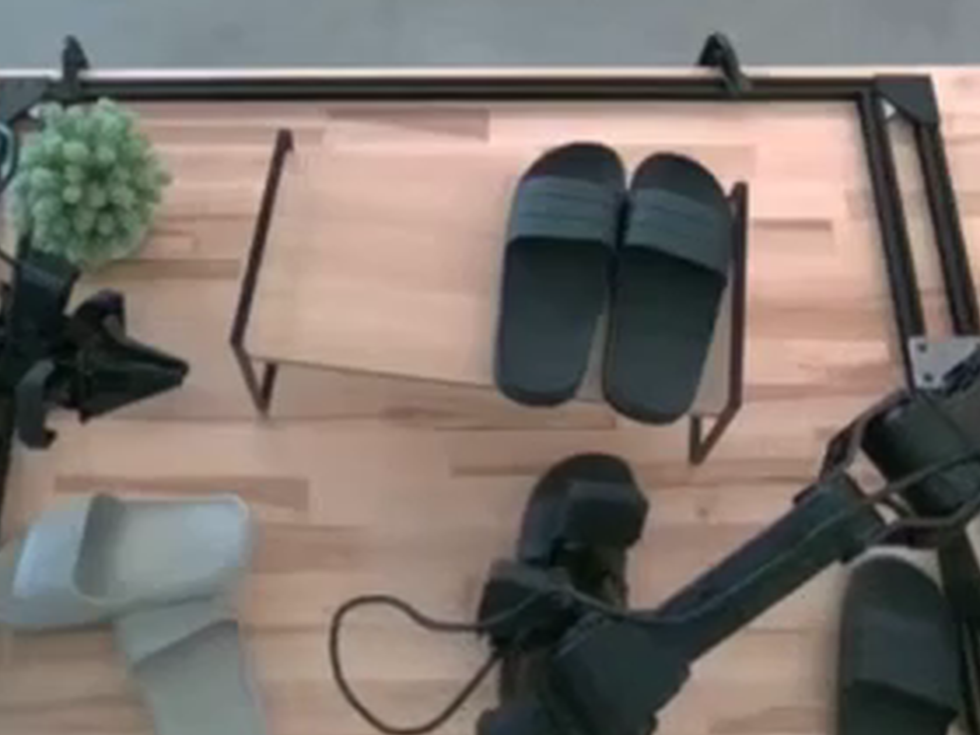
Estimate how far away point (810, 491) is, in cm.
66.8
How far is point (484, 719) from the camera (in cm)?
77.8
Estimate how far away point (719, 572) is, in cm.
68.1
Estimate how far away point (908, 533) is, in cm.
67.6
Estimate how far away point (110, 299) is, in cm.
92.2
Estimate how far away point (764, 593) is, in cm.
66.8
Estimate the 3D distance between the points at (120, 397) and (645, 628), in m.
0.419
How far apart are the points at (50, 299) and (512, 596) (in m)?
0.407
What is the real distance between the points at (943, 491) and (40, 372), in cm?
59.5
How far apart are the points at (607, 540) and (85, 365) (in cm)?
41.2
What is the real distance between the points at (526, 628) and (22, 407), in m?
0.397
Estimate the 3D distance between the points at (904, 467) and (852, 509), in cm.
6.4
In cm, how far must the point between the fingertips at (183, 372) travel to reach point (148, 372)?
2.9
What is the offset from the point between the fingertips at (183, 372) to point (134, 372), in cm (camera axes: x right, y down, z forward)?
-3.2, -0.2, -2.1
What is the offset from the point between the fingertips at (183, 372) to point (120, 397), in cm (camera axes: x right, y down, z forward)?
-4.4, 1.6, -1.9
